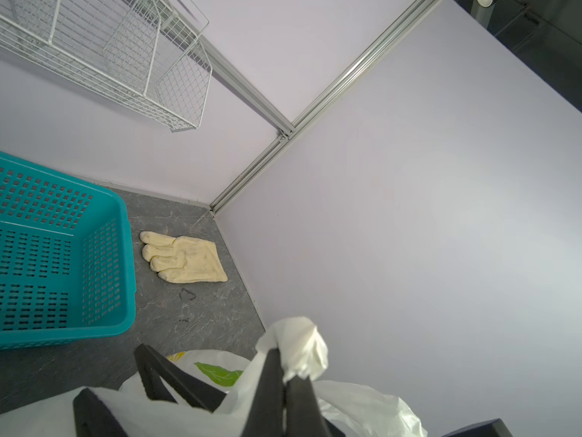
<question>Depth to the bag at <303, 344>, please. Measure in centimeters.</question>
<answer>Its depth is about 8.7 cm.</answer>
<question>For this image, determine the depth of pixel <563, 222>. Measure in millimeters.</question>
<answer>Maybe 602 mm.</answer>
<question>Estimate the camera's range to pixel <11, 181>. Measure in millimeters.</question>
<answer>Roughly 368 mm.</answer>
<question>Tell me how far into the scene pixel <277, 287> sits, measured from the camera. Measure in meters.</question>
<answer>Somewhere near 0.859 m.</answer>
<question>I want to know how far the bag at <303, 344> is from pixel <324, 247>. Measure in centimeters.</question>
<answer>Looks like 73.0 cm.</answer>
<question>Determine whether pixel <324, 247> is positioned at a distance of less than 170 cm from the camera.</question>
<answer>yes</answer>
